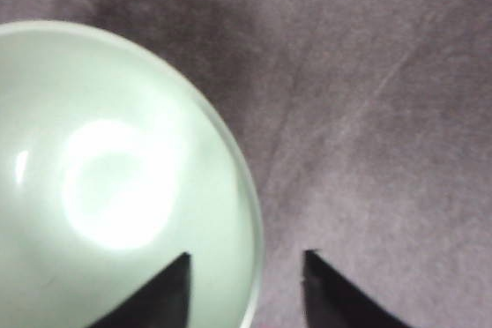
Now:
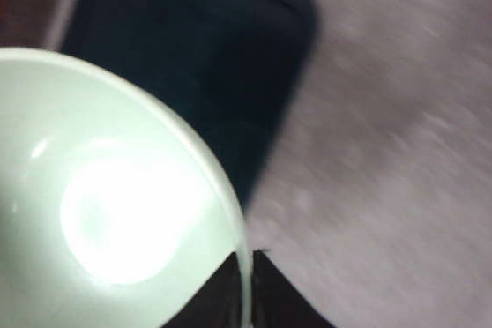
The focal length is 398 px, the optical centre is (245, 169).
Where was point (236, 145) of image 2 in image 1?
out of view
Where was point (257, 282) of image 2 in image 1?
on the gripper
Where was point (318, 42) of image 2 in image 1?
out of view
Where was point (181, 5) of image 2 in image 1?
out of view
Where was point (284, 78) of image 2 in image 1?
out of view
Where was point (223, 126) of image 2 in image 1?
out of view
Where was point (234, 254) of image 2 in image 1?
on the gripper
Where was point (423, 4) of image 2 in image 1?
out of view
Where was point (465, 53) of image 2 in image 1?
out of view
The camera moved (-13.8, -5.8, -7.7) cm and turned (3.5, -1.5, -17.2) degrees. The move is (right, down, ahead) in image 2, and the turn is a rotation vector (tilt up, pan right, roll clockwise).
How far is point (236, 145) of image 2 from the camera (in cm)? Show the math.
In image 1: out of view, so can't triangulate
Estimated depth ≈ 26.3 cm
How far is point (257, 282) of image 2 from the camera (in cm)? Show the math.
In image 1: it moves with the camera, so can't triangulate
Estimated depth ≈ 10.3 cm
